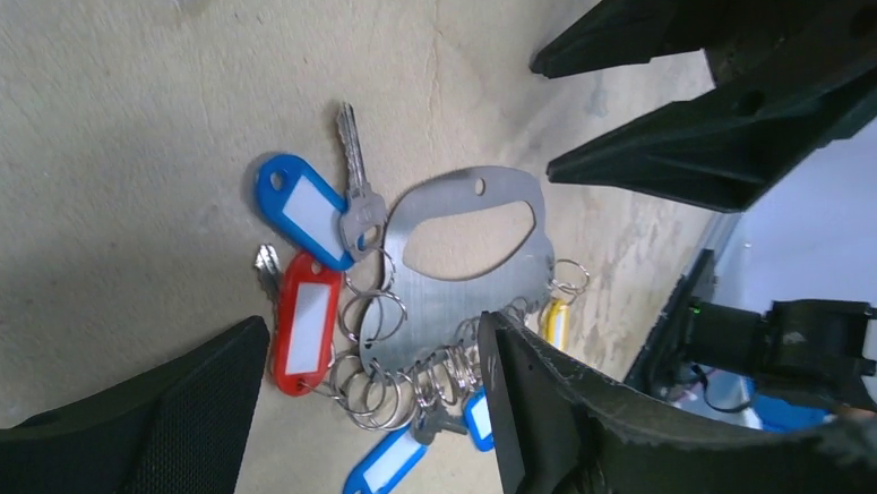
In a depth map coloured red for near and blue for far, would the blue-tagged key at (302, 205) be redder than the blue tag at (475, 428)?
yes
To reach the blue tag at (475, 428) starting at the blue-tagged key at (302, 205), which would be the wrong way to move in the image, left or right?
left
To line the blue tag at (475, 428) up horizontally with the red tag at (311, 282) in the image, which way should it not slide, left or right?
right
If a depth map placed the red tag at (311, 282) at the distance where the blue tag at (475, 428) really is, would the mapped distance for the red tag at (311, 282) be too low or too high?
too high
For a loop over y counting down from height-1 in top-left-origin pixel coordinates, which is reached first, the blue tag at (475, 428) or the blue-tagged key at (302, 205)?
the blue tag
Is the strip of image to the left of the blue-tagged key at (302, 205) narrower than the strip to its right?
yes
